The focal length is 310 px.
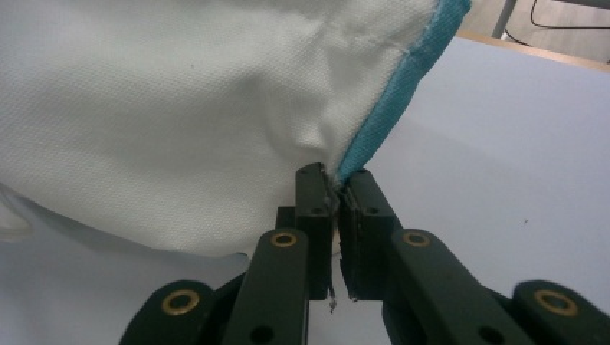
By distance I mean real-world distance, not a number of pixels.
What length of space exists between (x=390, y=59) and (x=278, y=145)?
54 mm

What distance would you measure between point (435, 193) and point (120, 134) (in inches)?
6.94

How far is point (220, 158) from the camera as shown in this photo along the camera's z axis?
0.431 feet

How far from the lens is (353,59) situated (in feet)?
0.338

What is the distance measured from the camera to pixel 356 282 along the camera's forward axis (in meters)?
0.080

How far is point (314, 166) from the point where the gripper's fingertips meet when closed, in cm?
1.0

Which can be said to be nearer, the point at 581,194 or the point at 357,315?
the point at 357,315

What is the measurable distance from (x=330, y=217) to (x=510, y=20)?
2.155 metres

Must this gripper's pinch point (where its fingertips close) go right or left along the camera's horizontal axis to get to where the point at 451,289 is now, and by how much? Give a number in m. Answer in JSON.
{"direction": "right", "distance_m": 0.017}

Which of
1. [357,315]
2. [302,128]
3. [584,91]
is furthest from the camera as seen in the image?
[584,91]

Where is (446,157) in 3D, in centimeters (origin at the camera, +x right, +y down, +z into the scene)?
(10.0, -1.0, 21.9)

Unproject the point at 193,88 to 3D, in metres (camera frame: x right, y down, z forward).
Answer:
(-0.039, -0.030, 0.111)

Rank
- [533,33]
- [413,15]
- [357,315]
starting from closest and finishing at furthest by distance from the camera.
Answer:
[413,15], [357,315], [533,33]

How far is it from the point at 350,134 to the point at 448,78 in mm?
223

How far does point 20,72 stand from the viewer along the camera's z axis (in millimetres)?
107

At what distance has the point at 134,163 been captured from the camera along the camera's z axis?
127mm

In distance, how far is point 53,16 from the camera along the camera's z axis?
0.415 ft

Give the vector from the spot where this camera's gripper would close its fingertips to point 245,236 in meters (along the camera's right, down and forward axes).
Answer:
(-0.035, 0.022, 0.025)

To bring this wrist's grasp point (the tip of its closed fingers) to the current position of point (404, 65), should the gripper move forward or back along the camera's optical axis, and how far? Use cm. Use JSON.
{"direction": "back", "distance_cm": 1.8}

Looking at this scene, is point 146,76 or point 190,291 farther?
point 146,76

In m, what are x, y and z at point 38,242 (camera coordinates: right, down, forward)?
(-0.160, 0.042, 0.186)

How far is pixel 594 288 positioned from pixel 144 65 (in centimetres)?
23.3

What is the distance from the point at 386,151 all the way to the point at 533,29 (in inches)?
78.15

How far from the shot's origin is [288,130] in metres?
0.119

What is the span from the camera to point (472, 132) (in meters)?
0.233

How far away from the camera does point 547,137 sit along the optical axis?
0.227 m

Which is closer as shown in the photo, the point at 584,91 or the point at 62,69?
the point at 62,69
